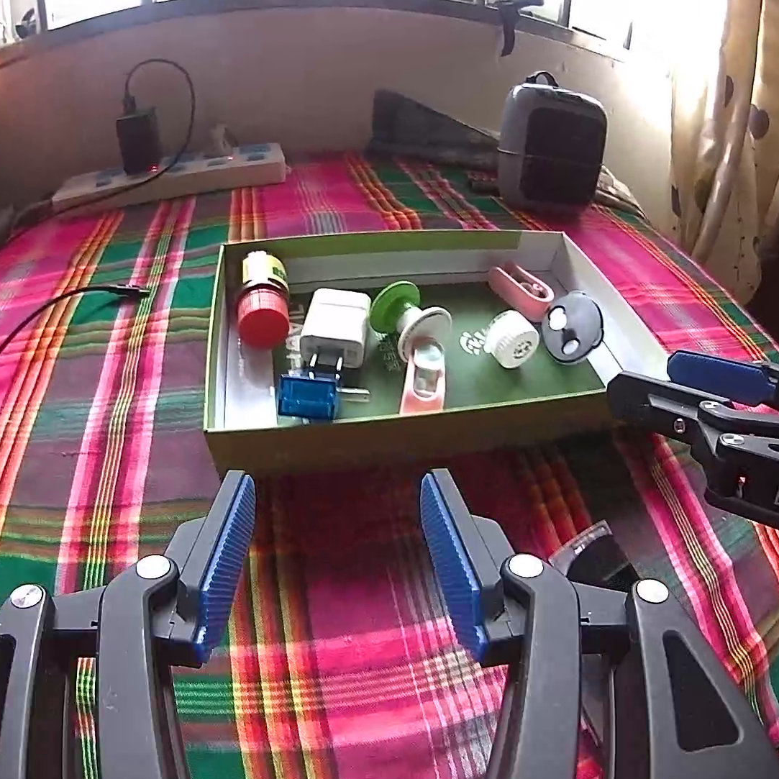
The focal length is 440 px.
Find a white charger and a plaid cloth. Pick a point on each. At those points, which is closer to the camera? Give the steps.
White charger: at (336, 316), depth ≈ 23.4 cm
Plaid cloth: at (341, 695), depth ≈ 12.3 cm
Comparison: 12.3 < 23.4
Closer: plaid cloth
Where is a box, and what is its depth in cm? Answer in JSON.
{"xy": [544, 400], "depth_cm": 17.6}
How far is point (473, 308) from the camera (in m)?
0.274
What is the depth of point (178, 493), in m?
0.181
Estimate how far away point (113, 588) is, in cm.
6.7
